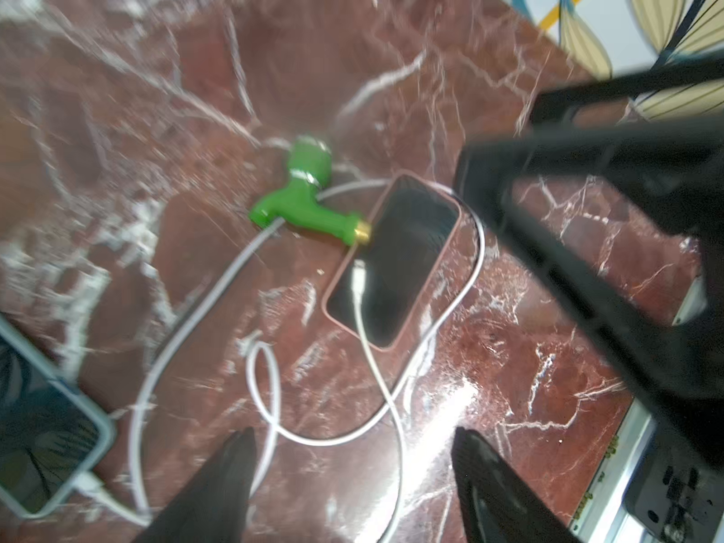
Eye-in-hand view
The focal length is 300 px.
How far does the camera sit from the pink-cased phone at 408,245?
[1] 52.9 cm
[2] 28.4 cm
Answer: [2] 28.4 cm
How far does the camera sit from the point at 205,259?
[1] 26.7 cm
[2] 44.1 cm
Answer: [1] 26.7 cm
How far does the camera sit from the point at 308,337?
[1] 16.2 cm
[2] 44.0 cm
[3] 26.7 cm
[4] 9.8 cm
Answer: [3] 26.7 cm
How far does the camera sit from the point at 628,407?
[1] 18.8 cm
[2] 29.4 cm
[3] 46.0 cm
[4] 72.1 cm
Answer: [2] 29.4 cm
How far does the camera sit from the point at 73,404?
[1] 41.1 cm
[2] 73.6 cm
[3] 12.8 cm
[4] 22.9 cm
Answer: [4] 22.9 cm
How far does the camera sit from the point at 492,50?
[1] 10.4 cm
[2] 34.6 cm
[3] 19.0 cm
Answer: [2] 34.6 cm
